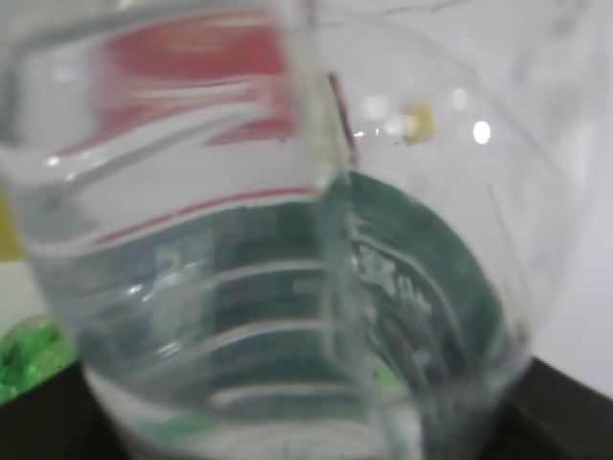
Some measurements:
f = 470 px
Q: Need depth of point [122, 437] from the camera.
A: Around 6.7 centimeters.
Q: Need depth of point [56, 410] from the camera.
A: Around 6.7 centimeters.
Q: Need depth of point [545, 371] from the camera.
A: Around 7.5 centimeters.
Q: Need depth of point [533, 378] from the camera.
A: Around 7.3 centimeters.
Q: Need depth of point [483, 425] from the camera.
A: Around 6.6 centimeters.
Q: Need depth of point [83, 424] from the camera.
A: Around 6.3 centimeters.
